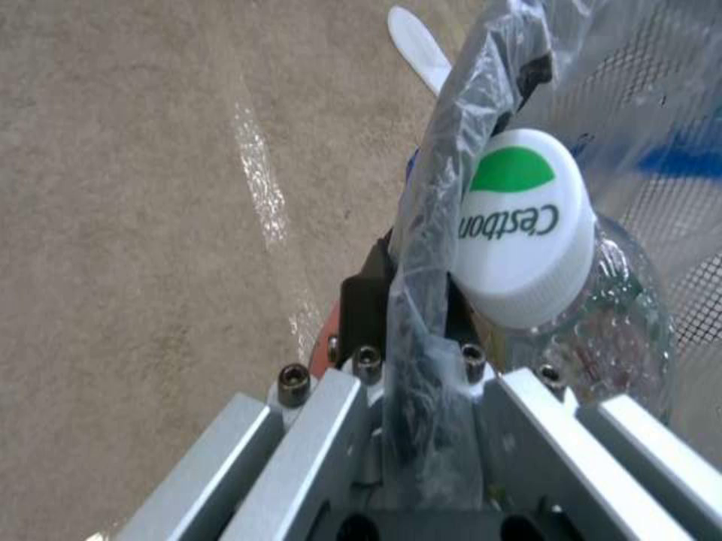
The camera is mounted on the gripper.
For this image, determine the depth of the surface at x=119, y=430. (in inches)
The surface at x=119, y=430 sits about 14.1 in away.
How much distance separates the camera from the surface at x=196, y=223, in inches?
Its depth is about 18.2 in.
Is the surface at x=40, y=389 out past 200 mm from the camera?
Yes.
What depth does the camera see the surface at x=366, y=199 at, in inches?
22.6 in or so.
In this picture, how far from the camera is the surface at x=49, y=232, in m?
Its depth is about 0.399 m.
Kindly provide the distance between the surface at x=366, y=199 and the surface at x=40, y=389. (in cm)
42.4 cm or so.
